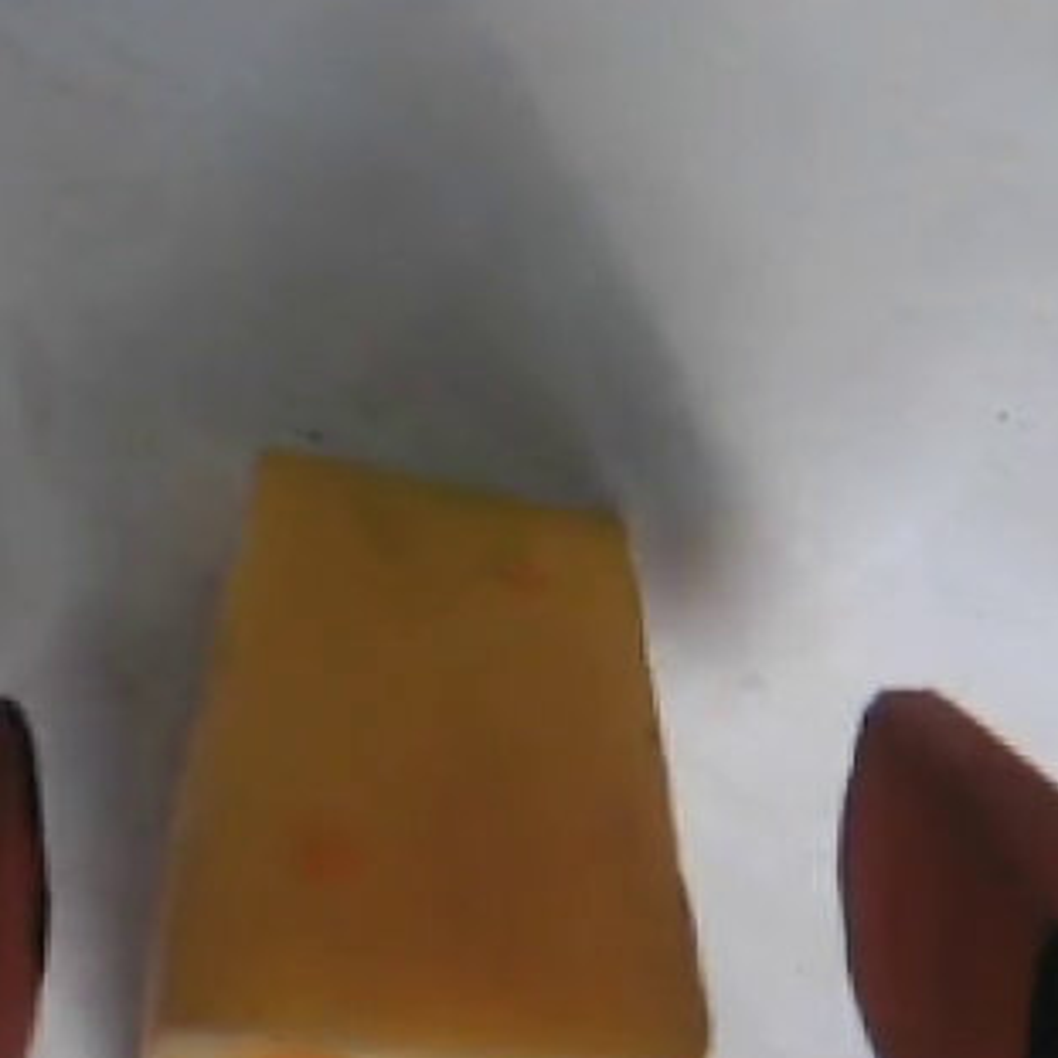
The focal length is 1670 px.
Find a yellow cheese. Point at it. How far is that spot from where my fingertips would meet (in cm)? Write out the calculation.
Where the fingertips would meet: at (449, 826), depth ≈ 12.0 cm
Yellow cheese: at (426, 998), depth ≈ 9.9 cm
Ahead = object depth − fingertip depth = 9.9 − 12.0 = -2.1 cm
Right of the fingertips ≈ -0.2 cm
Down from the fingertips ≈ 0.4 cm
Straight-line distance = √(ahead² + right² + down²) = √((-2.1)² + (-0.2)² + 0.4²) = 2.1 cm
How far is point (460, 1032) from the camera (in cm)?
9.8
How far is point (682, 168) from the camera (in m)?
0.13
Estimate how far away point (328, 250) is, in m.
0.13
